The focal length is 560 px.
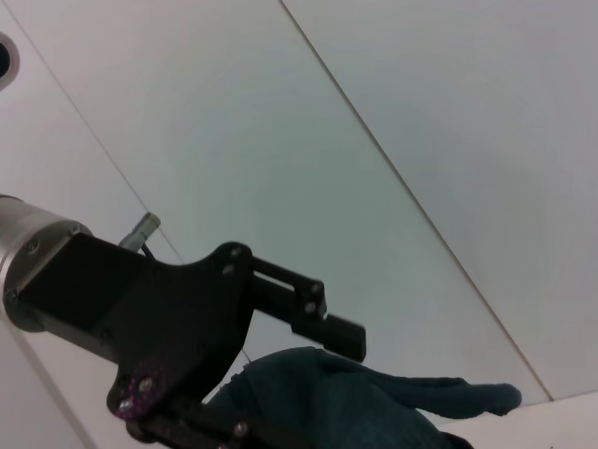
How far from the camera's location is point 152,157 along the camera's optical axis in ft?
2.348

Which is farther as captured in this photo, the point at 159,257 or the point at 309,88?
the point at 159,257

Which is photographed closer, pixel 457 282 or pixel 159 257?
pixel 457 282

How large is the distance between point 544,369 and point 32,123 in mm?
769

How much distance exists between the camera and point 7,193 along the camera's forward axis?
1002 millimetres

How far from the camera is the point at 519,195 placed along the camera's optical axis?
458mm

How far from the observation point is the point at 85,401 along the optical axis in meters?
1.195

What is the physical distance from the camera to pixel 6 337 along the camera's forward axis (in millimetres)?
1311

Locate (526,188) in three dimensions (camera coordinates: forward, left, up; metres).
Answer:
(0.452, -0.176, 0.030)

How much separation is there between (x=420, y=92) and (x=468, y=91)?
0.041 metres

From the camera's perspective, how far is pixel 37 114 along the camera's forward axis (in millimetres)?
841

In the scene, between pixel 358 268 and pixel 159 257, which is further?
pixel 159 257

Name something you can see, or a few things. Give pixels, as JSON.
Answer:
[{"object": "bag", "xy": [354, 402]}]

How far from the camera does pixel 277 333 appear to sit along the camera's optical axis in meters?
0.703

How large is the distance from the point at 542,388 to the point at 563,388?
0.062ft

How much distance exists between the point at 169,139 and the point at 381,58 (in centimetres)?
30.7

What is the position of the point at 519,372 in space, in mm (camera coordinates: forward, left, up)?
(523, -197, -134)

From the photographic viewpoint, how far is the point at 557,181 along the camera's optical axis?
43.7 cm
